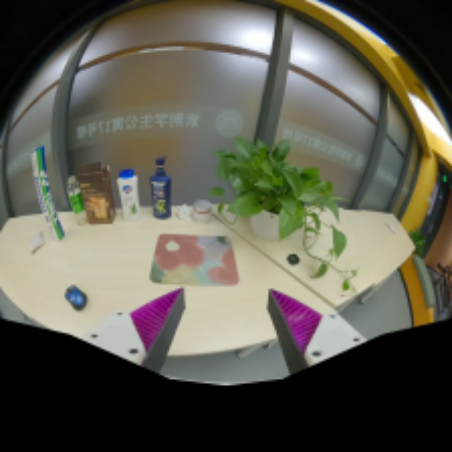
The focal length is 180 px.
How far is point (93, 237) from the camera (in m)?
0.522
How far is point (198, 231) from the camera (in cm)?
65.2
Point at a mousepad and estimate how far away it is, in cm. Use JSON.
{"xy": [192, 257], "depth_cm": 54.1}
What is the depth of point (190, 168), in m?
0.773
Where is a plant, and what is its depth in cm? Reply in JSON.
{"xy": [283, 192], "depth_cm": 53.5}
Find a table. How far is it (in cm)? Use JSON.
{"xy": [122, 303], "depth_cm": 36.5}
